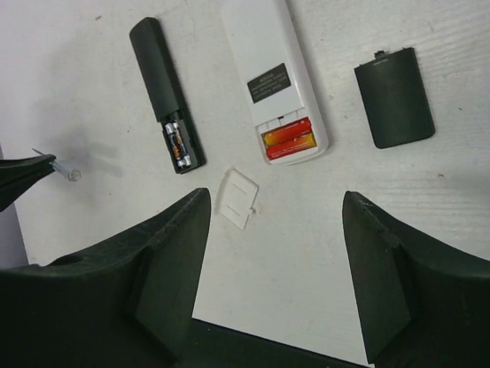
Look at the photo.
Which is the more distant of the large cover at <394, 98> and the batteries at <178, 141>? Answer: batteries
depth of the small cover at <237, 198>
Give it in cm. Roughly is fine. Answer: 31
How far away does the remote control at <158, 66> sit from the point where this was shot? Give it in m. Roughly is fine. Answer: 0.33
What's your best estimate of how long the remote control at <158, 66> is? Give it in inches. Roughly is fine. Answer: 6
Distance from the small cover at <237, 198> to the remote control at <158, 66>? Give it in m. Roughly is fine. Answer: 0.14
